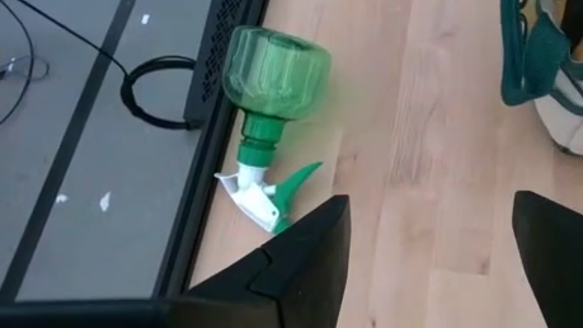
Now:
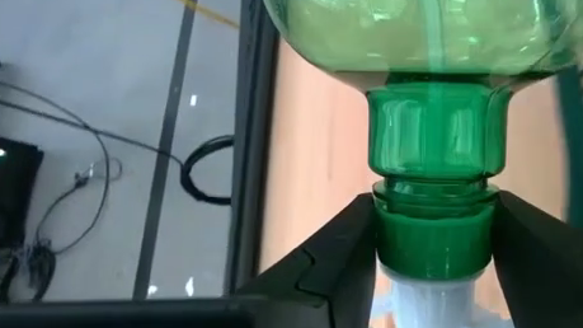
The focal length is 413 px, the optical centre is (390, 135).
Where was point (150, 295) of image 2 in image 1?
[58, 203]
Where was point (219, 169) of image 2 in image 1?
[161, 91]
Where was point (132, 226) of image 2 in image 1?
[50, 131]
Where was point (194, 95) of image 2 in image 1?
[147, 15]
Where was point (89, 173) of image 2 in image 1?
[8, 67]
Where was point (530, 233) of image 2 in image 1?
on the gripper
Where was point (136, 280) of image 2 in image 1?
[44, 185]
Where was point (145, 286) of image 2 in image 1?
[53, 194]
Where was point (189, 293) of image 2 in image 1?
[103, 208]
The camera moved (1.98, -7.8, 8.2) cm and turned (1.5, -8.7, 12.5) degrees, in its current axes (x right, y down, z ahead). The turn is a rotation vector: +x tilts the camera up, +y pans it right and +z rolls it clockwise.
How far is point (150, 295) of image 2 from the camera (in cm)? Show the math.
In image 1: (58, 203)
Lens distortion: small
Corrected for the turn = (58, 203) rotated by (-1.5, 8.7, -12.5) degrees = (169, 265)
Shift in y = 265 - 295 = -30 px
Pixels from centre = 265 - 135 = 130 px
Depth = (focal length * move down - pixels from centre * move ahead) / shift = (413 * (-7.8) - 130 * 8.2) / (-30) = (-3221.4 - 1066) / (-30) = -4287.4 / (-30) = 142.9 cm
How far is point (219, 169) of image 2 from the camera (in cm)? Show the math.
In image 1: (161, 91)
Lens distortion: small
Corrected for the turn = (161, 91) rotated by (-1.5, 8.7, -12.5) degrees = (234, 145)
Shift in y = 145 - 169 = -24 px
Pixels from centre = 145 - 135 = 10 px
Depth = (focal length * move down - pixels from centre * move ahead) / shift = (413 * (-7.8) - 10 * 8.2) / (-24) = (-3221.4 - 82) / (-24) = -3303.4 / (-24) = 137.6 cm
